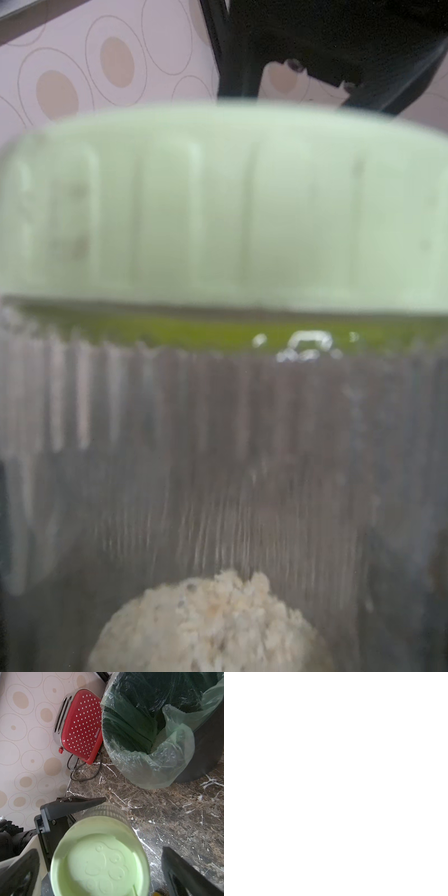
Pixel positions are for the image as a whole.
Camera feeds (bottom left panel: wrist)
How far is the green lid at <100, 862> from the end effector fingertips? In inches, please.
Something like 0.2 in.
